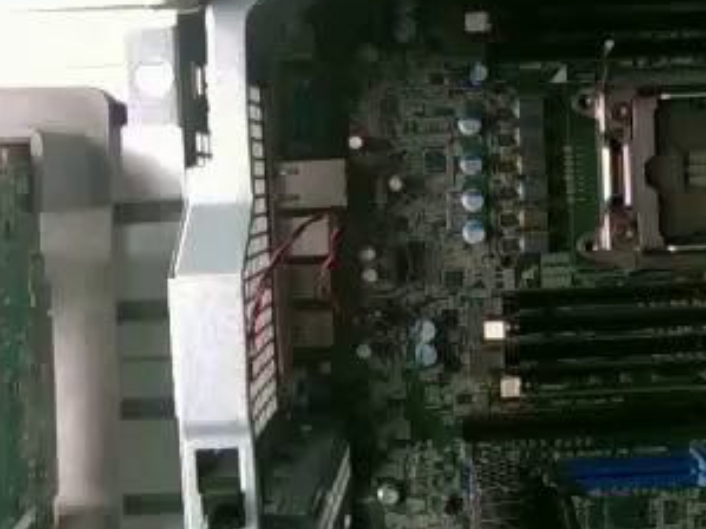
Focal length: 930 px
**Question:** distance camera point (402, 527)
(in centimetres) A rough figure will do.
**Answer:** 37 cm.

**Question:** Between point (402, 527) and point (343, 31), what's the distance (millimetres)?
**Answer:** 194 mm.

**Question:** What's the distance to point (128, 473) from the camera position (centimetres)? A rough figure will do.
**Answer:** 40 cm.

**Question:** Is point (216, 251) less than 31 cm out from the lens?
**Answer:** Yes.

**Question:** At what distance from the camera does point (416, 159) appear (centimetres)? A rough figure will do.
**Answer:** 36 cm.

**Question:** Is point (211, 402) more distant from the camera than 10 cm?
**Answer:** Yes.

